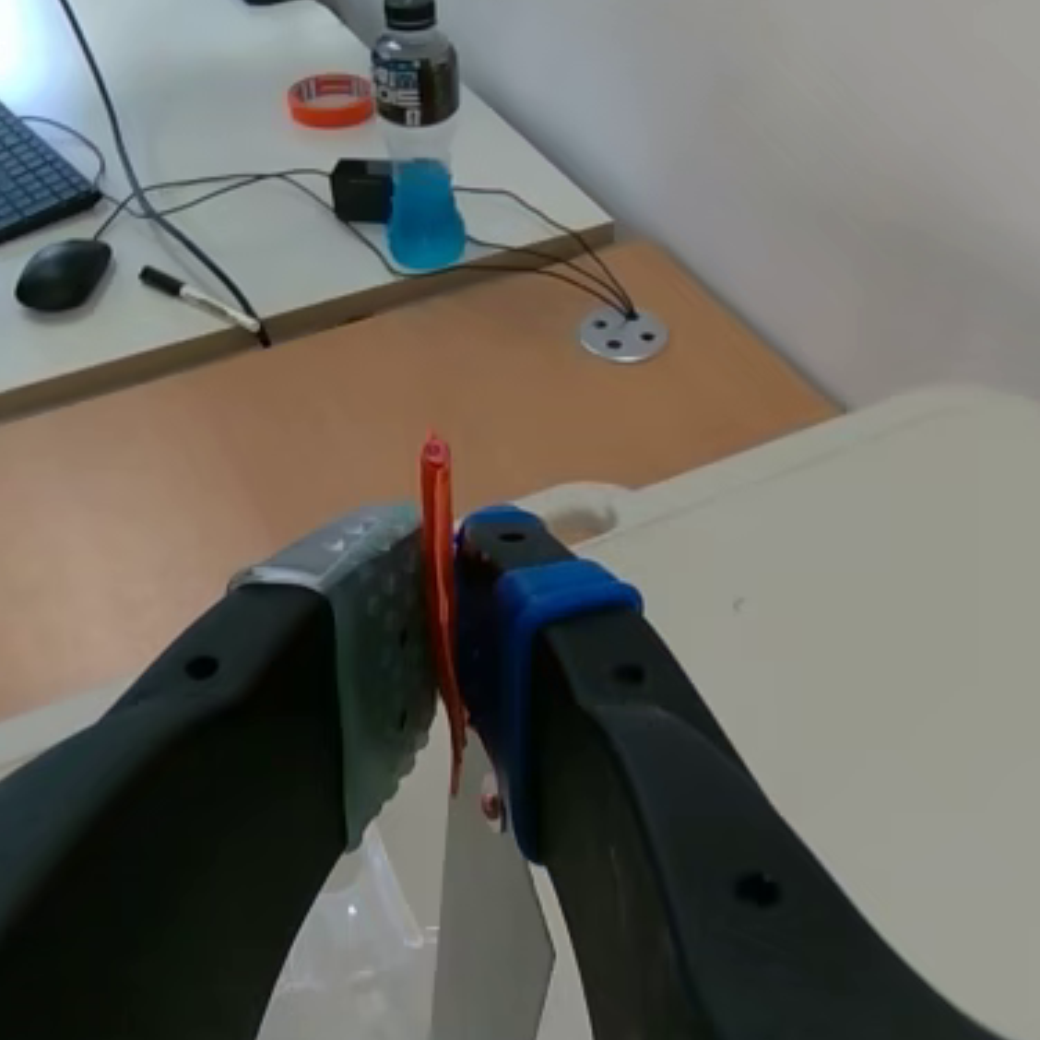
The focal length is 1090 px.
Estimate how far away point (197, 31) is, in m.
1.297
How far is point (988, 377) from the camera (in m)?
0.720
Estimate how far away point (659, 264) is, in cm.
99.1
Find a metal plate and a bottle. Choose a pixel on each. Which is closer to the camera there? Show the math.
Metal plate: pixel (612, 336), depth ≈ 91.9 cm
Bottle: pixel (410, 59), depth ≈ 82.4 cm
Comparison: 82.4 < 91.9
Closer to the camera: bottle
